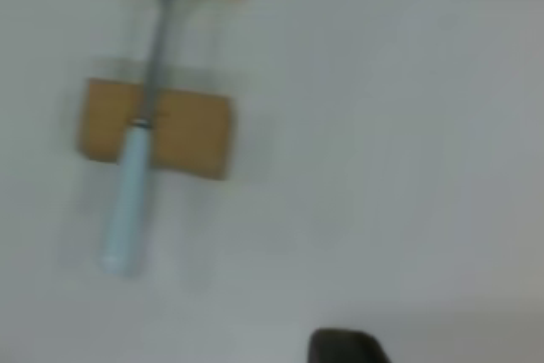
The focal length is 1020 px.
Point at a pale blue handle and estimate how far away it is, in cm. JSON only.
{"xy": [124, 228], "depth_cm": 40.1}
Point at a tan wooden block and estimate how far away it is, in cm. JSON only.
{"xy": [195, 124], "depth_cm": 42.4}
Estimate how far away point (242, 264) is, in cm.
43.5
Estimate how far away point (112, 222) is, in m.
0.403
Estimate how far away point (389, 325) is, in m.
0.420
